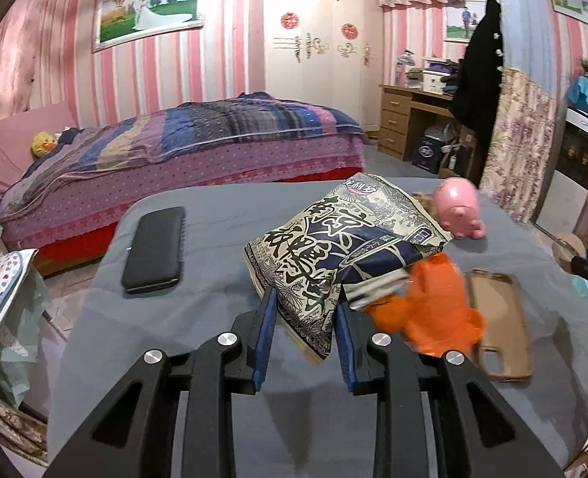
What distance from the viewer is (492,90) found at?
973 millimetres

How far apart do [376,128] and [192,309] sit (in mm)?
3264

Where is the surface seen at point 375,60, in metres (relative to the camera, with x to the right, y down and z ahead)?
(0.993, -2.207, 2.351)

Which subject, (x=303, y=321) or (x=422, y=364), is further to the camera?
(x=303, y=321)

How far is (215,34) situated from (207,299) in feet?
10.05

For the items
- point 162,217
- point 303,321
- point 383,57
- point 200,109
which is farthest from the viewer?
point 383,57

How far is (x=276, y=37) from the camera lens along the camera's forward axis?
183.6 centimetres

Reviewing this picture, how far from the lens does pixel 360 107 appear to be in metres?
2.63

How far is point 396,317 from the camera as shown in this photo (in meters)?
0.19

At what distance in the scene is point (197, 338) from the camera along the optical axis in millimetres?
200

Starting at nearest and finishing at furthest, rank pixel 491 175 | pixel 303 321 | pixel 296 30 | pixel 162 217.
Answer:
pixel 303 321
pixel 162 217
pixel 491 175
pixel 296 30

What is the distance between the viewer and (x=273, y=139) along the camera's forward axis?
3.422 ft

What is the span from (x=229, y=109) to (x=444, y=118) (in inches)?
72.87

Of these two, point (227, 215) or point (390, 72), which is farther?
point (390, 72)

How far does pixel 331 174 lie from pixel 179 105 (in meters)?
2.16

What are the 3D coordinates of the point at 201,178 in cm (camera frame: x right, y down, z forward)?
(-40.2, -25.7, 99.6)

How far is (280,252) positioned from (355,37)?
312.4 cm

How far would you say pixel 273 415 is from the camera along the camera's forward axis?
0.15 metres

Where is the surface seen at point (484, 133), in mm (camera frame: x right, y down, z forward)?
(1283, -712, 1190)

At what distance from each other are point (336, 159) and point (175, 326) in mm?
1185

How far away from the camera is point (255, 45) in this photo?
2.06m

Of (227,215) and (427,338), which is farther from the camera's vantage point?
(227,215)

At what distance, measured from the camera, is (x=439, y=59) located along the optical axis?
5.162 feet
